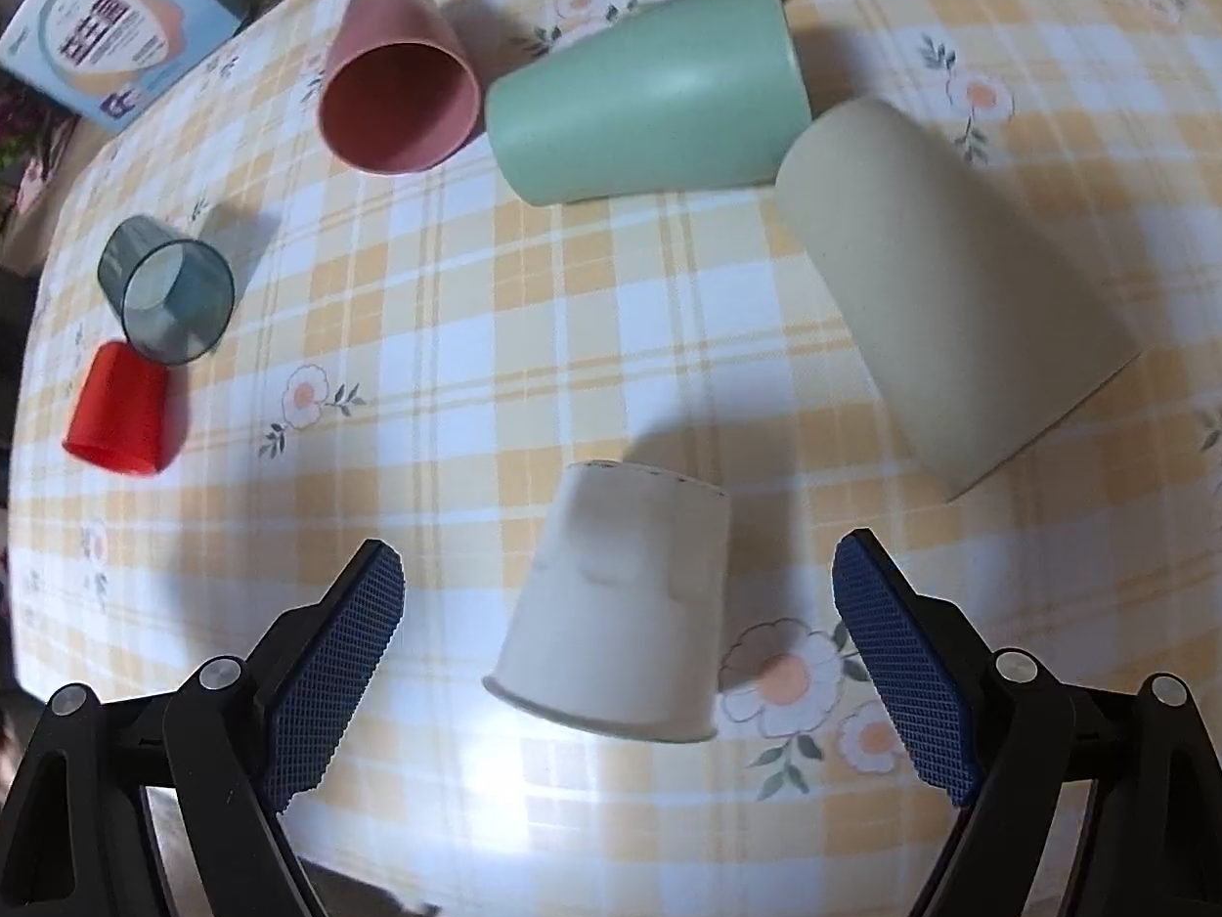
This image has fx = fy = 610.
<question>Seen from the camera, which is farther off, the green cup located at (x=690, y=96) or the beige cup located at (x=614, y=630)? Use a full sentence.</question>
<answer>When the green cup located at (x=690, y=96) and the beige cup located at (x=614, y=630) are compared by camera distance, the farther is the green cup.</answer>
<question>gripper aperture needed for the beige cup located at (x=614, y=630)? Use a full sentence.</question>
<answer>From the image, the width of the beige cup located at (x=614, y=630) is estimated at 0.051m.</answer>
